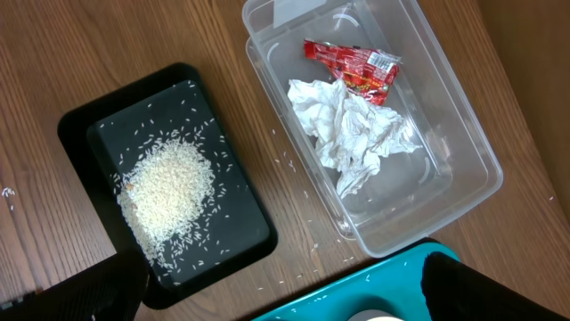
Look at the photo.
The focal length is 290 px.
Q1. Tell me the distance from the viewpoint to point <484, 170>.
A1. about 33.6 centimetres

Q2. What's the distance from my viewpoint to point <183, 233>?
A2. about 39.3 centimetres

Q3. Is the separation between point <157, 208> and the camera under 60 centimetres?
A3. yes

Q4. Is point <503, 71> set back farther from the camera than point <132, 84>?
A4. yes

Q5. Now find how far point <427, 118> is from point <183, 233>.
A5. about 38.0 centimetres

Q6. How far away does point <62, 161> sit from the point where this was shot?
A6. about 38.3 centimetres

